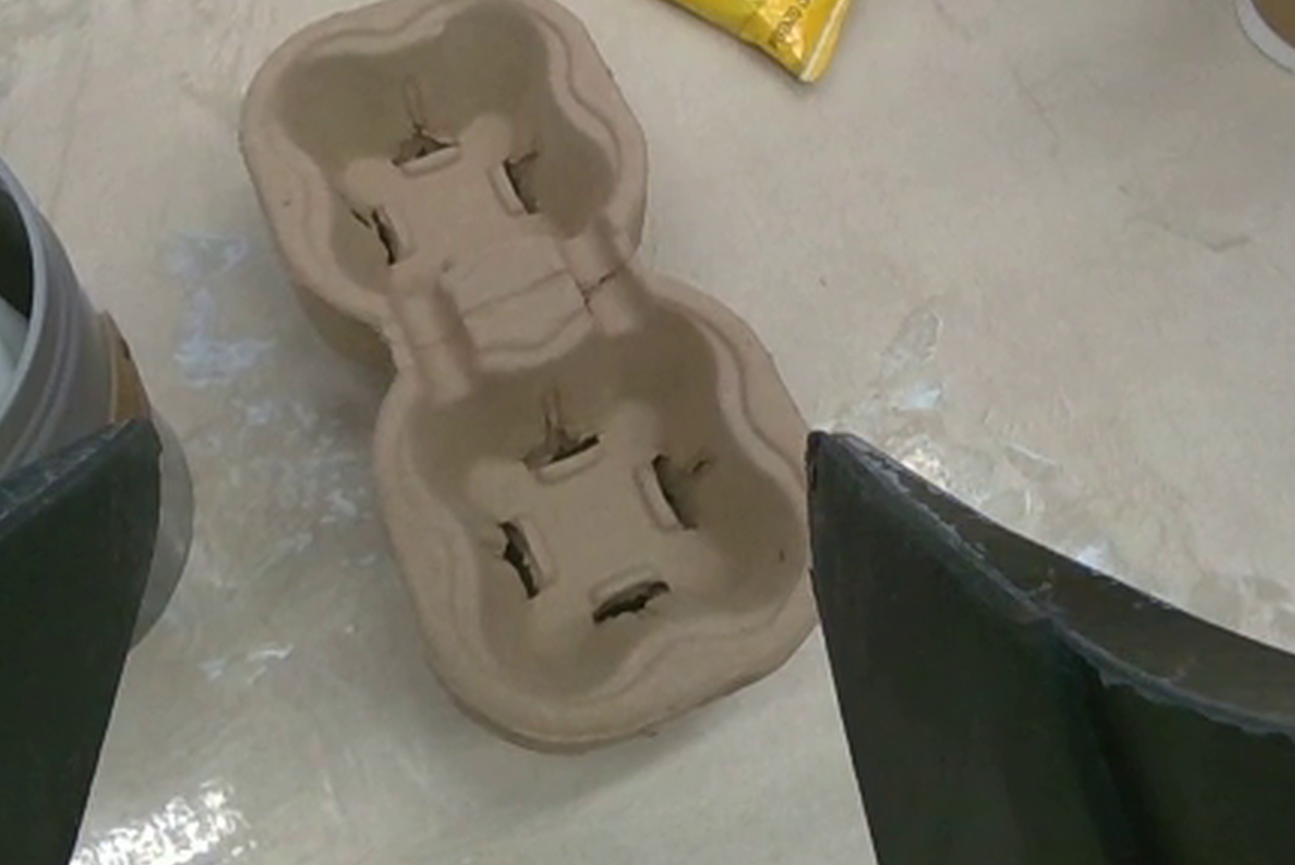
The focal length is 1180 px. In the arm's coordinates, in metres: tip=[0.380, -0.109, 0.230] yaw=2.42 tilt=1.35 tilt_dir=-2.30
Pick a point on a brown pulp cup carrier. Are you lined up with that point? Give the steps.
Brown pulp cup carrier: at (588, 429)
Spot straight below the gripper: (473, 666)
Offset right in the image ≈ 0.030 m
Offset up in the image ≈ 0.070 m
Image right, in the arm's axes = (cos(yaw), sin(yaw)) = (cos(2.42), sin(2.42)) = (-0.751, 0.661)
Image up, in the arm's axes = (-sin(yaw), cos(yaw)) = (-0.661, -0.751)
Move = offset right × image right + offset up × image up = 0.030 × (-0.751, 0.661) + 0.070 × (-0.661, -0.751) = (-0.069, -0.033) m
Target = tip + move = (0.380, -0.109) + (-0.069, -0.033) = (0.311, -0.142) m
Length of the move = √((-0.069)² + (-0.033)²) = 0.076 m
Lined up (within 0.02 m)? 0.076 ≥ 0.02, so no
